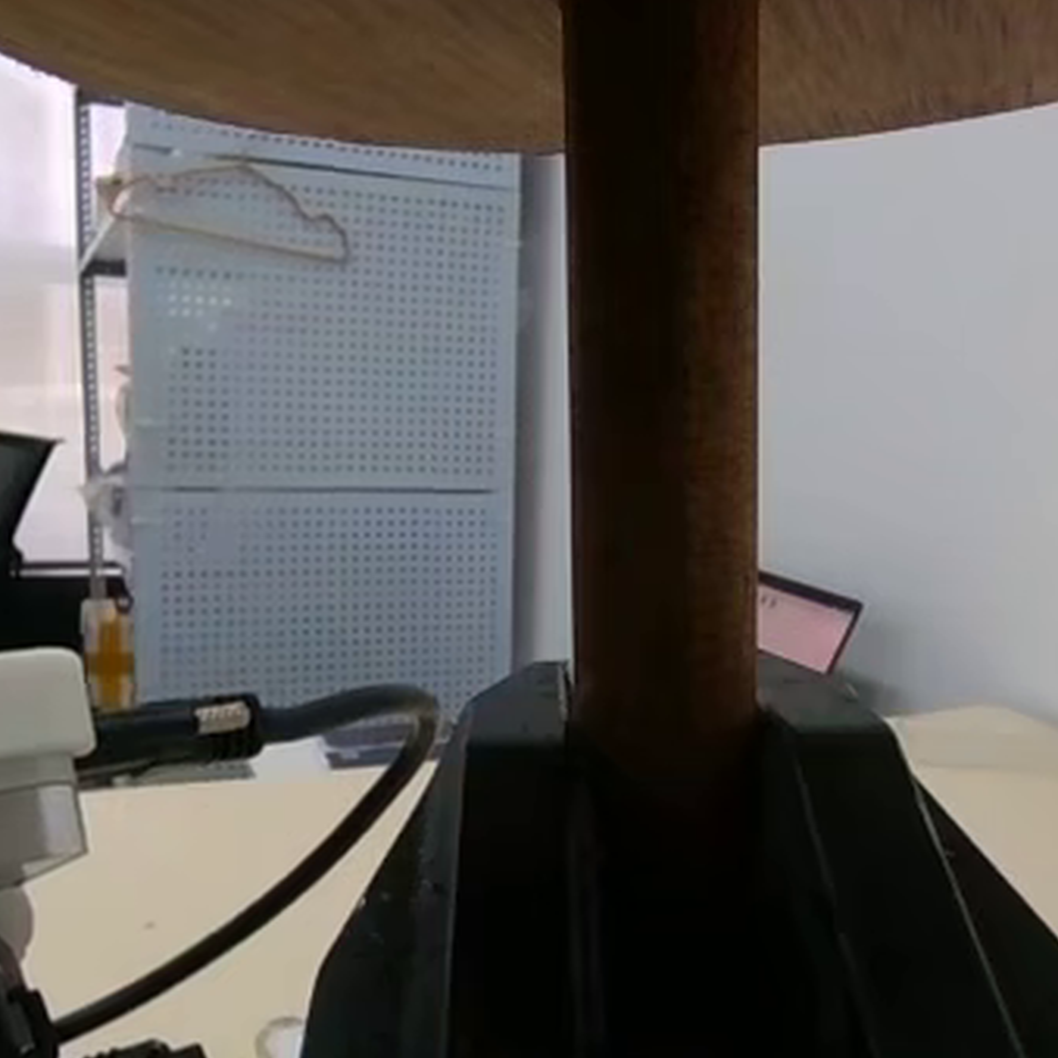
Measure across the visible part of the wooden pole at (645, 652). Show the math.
Physical size ≈ 1.1 cm
Opposite edges: (575, 652), (753, 652)
Size in the image = 753 - 575 = 178 px
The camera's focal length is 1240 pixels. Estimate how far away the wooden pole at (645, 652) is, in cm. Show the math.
Depth = focal length * physical size / size in the image = 1240 * 1.1 / 178 = 7.7 cm
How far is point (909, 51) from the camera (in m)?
0.098
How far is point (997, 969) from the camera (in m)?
0.063
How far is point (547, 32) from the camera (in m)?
0.092
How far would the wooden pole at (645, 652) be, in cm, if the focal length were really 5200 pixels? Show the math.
Depth = focal length * physical size / size in the image = 5200 * 1.1 / 178 = 32.1 cm
